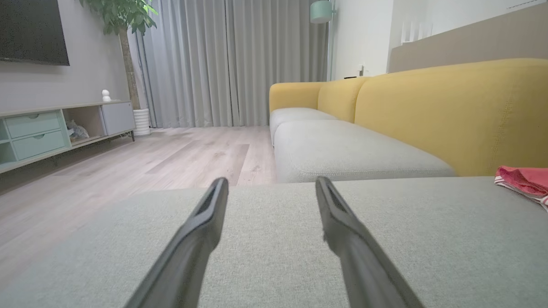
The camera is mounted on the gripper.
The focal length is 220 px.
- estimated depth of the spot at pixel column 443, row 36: 123cm
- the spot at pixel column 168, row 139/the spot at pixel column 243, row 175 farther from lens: the spot at pixel column 168, row 139
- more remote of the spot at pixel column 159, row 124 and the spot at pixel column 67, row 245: the spot at pixel column 159, row 124
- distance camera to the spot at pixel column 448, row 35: 120cm
